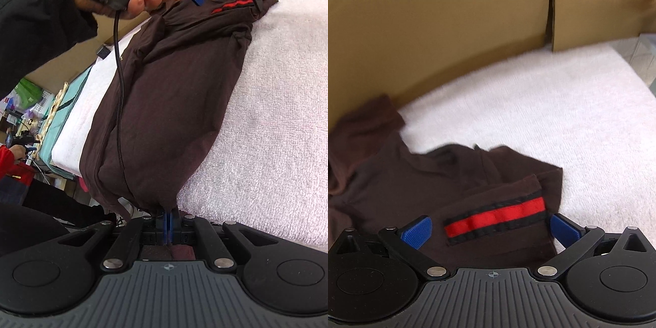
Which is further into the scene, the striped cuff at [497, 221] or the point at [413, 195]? point at [413, 195]
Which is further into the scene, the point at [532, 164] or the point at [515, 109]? point at [515, 109]
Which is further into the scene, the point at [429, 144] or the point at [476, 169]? point at [429, 144]
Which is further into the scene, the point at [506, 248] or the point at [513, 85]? point at [513, 85]
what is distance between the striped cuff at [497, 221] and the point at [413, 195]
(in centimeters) 8.8
